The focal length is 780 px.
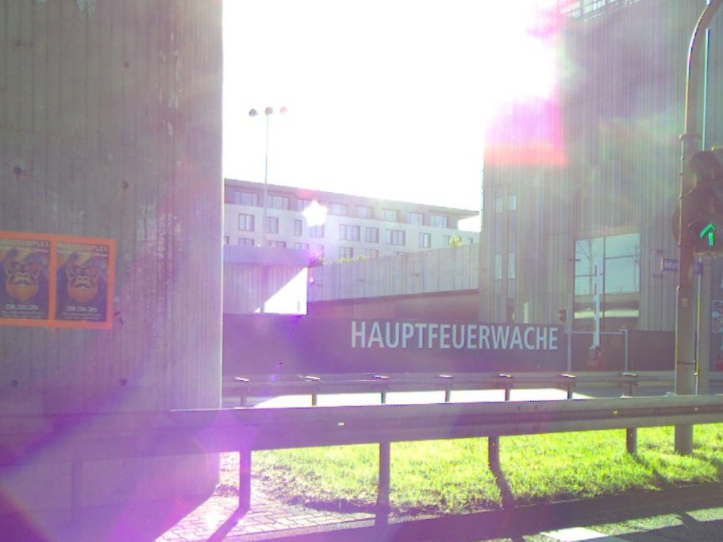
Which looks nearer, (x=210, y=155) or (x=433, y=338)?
(x=210, y=155)

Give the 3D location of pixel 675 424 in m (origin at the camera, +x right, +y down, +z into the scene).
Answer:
(3.63, 1.74, 9.39)

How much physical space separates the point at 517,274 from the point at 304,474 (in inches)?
2046

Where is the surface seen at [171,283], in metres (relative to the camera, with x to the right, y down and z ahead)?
(-1.55, 0.10, 6.25)

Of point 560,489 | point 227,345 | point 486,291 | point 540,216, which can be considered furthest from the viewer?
point 486,291

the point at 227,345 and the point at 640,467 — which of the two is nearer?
the point at 640,467

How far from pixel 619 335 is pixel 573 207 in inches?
514

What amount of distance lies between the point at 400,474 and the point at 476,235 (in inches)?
2166

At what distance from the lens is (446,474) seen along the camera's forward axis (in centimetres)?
679

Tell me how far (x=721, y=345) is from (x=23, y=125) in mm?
39713

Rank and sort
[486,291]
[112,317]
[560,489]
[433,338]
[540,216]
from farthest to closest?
[486,291]
[540,216]
[433,338]
[560,489]
[112,317]

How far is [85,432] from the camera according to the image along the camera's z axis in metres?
4.88

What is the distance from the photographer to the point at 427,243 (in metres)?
65.7

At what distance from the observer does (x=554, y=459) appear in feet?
25.0

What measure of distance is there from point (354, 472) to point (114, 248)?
2.78m

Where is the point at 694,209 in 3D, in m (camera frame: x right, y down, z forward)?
(3.75, -0.64, 9.41)

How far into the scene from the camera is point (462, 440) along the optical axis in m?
8.73

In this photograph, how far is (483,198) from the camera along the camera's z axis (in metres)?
60.4

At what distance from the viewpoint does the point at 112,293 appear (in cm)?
596

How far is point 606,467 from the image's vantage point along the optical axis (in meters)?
7.47

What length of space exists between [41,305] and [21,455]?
1.30 metres

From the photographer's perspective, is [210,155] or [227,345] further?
[227,345]

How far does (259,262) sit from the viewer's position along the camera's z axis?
30085 mm
